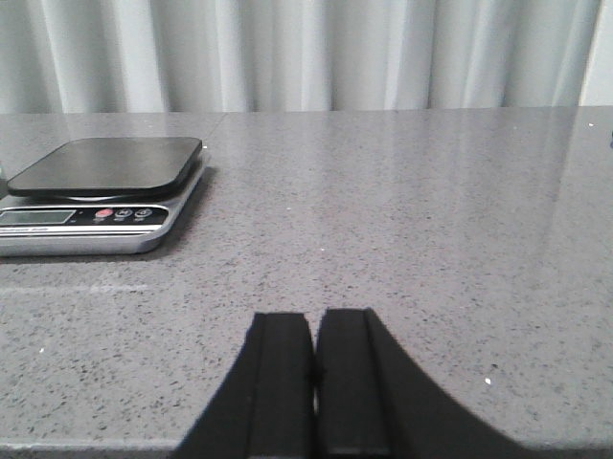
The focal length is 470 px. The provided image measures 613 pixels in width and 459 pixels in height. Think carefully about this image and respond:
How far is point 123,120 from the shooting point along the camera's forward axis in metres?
0.724

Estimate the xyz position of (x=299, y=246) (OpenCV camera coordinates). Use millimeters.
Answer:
(-3, 21, 350)

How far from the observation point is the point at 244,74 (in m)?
0.758

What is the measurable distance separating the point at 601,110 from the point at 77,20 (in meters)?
0.824

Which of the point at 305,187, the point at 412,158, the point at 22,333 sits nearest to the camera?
the point at 22,333

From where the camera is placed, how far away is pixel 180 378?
0.231 metres

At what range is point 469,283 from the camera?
0.302 metres

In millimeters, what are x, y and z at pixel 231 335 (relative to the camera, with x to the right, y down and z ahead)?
(-40, 64, 260)

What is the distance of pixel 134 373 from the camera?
235 mm

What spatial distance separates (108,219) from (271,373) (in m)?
0.287

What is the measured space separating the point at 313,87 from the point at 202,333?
0.577 meters

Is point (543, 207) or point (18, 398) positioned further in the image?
point (543, 207)

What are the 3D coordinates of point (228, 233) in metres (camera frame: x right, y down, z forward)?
(-0.059, 0.012, 0.369)

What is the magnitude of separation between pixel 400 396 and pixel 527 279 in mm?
260

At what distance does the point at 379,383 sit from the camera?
0.088 meters

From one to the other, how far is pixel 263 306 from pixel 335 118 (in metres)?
0.493

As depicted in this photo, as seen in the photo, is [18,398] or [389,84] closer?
[18,398]

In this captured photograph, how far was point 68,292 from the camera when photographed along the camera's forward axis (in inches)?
11.85

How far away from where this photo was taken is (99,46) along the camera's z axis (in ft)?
2.541

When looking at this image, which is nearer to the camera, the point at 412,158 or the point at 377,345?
the point at 377,345

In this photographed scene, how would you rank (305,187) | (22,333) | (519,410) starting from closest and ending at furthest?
(519,410), (22,333), (305,187)

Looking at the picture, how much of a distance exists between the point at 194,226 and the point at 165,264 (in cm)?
5.9

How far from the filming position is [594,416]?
0.677 ft
